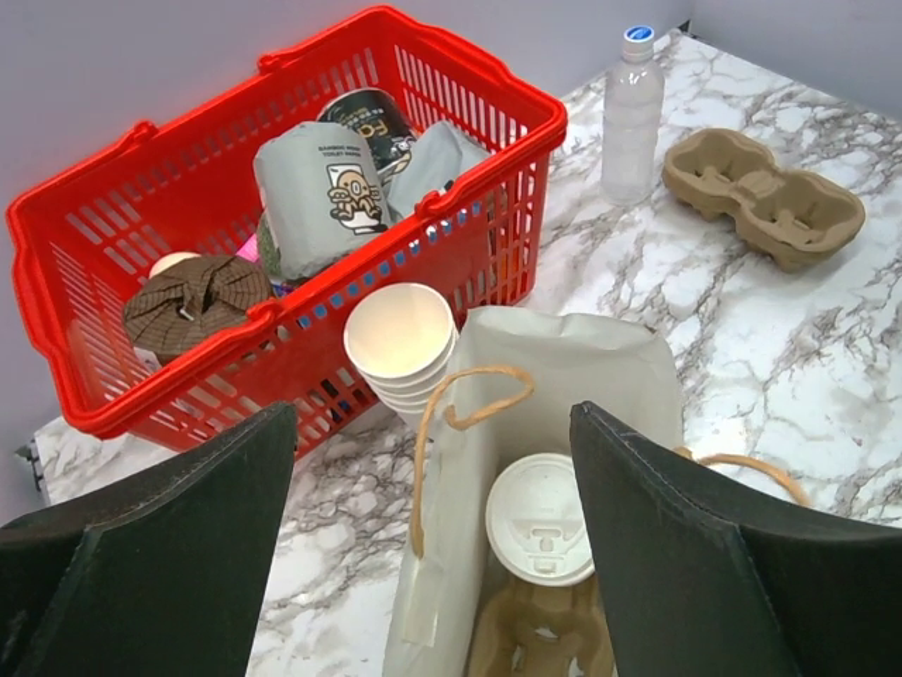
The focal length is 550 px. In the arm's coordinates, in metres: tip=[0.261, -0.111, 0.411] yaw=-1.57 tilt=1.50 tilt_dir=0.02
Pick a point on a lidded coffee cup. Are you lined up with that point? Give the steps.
Lidded coffee cup: at (539, 518)
Going straight down, the gripper lands at: (527, 633)
Offset right in the picture ≈ 0.020 m
Offset up in the picture ≈ 0.053 m
Picture right, in the arm's axes = (cos(yaw), sin(yaw)) = (cos(-1.57), sin(-1.57)) = (0.001, -1.000)
Picture up, in the arm's axes = (-sin(yaw), cos(yaw)) = (1.000, 0.001)
Move = offset right × picture right + offset up × picture up = 0.020 × (0.001, -1.000) + 0.053 × (1.000, 0.001) = (0.053, -0.020) m
Target = tip + move = (0.261, -0.111) + (0.053, -0.020) = (0.314, -0.131) m
Length of the move = √(0.053² + (-0.020)²) = 0.057 m
Lined up (within 0.02 m)? 0.057 ≥ 0.02, so no
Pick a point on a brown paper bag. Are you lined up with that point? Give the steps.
Brown paper bag: at (564, 367)
Going straight down, the gripper lands at: (527, 633)
Offset right in the picture ≈ 0.045 m
Offset up in the picture ≈ 0.116 m
Picture right, in the arm's axes = (cos(yaw), sin(yaw)) = (cos(-1.57), sin(-1.57)) = (0.001, -1.000)
Picture up, in the arm's axes = (-sin(yaw), cos(yaw)) = (1.000, 0.001)
Move = offset right × picture right + offset up × picture up = 0.045 × (0.001, -1.000) + 0.116 × (1.000, 0.001) = (0.116, -0.045) m
Target = tip + move = (0.261, -0.111) + (0.116, -0.045) = (0.377, -0.156) m
Length of the move = √(0.116² + (-0.045)²) = 0.124 m
Lined up (within 0.02 m)? 0.124 ≥ 0.02, so no
